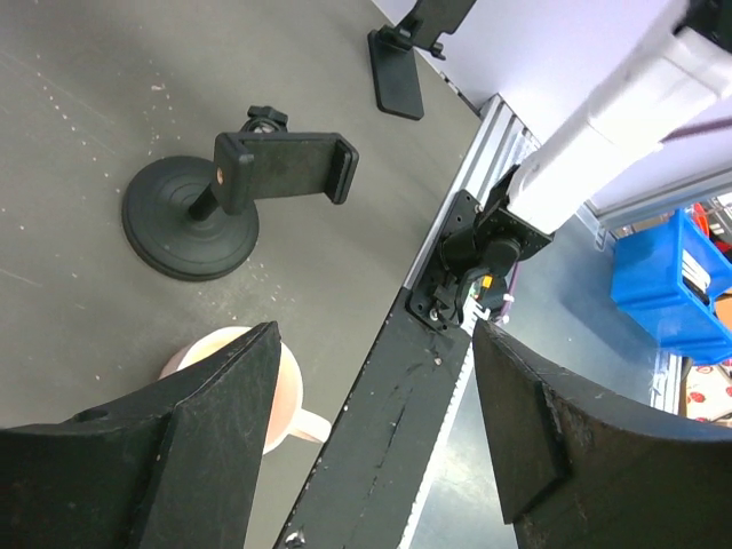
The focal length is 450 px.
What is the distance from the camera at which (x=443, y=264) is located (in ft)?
1.750

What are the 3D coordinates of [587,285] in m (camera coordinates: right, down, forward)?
(0.349, 0.016, 0.720)

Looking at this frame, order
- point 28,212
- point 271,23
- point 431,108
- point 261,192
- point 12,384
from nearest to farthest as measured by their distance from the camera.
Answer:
point 261,192 < point 12,384 < point 28,212 < point 271,23 < point 431,108

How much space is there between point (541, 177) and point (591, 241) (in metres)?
0.439

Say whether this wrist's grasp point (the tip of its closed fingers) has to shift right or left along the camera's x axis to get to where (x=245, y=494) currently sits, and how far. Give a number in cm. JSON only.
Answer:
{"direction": "left", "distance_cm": 3.2}

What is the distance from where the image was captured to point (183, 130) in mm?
407

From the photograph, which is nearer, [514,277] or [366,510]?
[366,510]

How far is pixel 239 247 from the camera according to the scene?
1.305ft

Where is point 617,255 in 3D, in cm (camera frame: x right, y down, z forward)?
(43.3, -3.5, 78.3)

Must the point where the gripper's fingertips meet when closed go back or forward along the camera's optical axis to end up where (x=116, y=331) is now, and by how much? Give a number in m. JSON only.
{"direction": "forward", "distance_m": 0.191}

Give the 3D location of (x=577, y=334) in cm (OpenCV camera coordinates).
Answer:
(31.0, 8.9, 67.2)

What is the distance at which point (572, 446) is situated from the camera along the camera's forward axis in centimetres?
7.2

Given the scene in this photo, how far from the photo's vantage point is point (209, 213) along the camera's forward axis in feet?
1.198

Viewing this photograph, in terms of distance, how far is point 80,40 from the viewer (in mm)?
375

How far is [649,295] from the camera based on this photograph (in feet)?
2.276

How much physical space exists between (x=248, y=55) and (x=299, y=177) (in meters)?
0.296

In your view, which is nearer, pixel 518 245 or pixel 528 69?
pixel 518 245

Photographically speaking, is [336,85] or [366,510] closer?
[366,510]

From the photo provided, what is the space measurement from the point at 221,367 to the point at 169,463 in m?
0.031

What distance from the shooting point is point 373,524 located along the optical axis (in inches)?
16.42

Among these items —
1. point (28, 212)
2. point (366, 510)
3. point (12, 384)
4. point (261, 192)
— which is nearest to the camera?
point (261, 192)

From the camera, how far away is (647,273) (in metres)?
0.705

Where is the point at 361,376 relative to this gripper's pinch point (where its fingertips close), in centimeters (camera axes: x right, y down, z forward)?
(-1.1, 8.3, 30.1)

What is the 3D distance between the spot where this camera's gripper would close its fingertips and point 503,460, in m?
0.057

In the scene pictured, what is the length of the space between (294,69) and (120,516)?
50.9cm

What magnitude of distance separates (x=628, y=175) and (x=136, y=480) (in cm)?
82.2

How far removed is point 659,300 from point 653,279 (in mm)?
33
